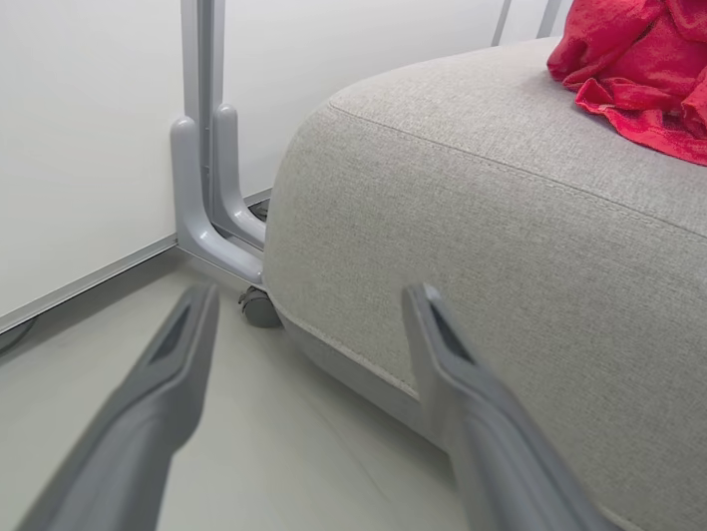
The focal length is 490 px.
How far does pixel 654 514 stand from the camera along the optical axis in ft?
1.130

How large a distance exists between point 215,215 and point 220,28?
262mm

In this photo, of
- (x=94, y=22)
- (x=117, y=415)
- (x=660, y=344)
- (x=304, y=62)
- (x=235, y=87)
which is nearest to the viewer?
(x=117, y=415)

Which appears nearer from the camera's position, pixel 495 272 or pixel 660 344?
pixel 660 344

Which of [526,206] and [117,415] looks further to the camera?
[526,206]

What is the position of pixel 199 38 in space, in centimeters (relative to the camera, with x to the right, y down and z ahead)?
(-19.1, -28.2, 58.9)

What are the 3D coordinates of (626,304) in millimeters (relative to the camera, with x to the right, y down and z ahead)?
(169, 24, 310)

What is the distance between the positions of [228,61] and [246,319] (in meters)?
0.350

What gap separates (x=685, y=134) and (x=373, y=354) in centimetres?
29.6

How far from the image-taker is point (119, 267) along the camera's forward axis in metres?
0.612

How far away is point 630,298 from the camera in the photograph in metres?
0.308

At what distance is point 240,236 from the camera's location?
72.6 cm

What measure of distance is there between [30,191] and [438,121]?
1.323 ft

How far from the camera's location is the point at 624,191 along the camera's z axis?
0.320m

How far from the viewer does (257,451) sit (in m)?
0.505

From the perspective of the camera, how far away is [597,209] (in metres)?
0.319

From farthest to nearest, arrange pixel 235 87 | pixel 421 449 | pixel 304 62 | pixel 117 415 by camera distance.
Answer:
pixel 304 62
pixel 235 87
pixel 421 449
pixel 117 415

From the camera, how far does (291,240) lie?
0.467 m

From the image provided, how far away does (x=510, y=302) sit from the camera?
0.351 meters

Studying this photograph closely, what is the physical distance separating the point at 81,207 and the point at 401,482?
1.501 ft

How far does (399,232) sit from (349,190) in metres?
0.057

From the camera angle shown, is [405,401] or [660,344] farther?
[405,401]

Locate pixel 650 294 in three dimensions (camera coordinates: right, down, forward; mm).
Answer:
(180, 18, 302)
